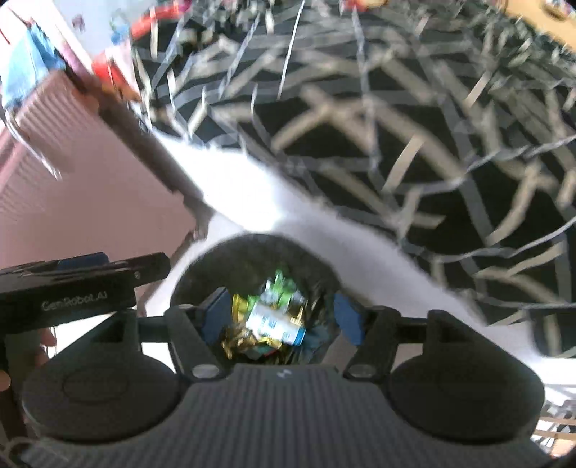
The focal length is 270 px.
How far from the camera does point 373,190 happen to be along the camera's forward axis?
0.700ft

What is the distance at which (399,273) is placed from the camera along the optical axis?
1.402 ft

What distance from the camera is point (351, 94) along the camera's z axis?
0.693 feet

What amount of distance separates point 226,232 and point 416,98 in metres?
0.850

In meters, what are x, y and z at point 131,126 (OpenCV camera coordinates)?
(-0.439, -0.297, 0.633)

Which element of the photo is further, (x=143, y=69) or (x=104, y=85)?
(x=104, y=85)

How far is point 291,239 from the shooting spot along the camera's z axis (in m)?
0.460

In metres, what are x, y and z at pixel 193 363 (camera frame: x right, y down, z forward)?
(-0.023, 0.033, 0.058)

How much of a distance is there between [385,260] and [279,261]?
20.4cm

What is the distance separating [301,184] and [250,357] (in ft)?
1.328

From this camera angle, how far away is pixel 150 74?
0.309 m

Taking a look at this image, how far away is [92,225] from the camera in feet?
1.933

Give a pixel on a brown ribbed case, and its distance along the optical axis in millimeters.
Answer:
[72, 173], 475 millimeters

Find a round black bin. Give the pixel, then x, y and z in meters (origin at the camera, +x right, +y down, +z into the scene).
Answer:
(252, 244), at (-0.062, 0.026, 0.493)

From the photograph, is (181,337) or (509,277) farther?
(509,277)

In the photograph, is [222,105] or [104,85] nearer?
[222,105]

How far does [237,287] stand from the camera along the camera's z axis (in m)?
0.586

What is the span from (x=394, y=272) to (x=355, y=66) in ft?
1.104

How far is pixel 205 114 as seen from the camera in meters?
0.276
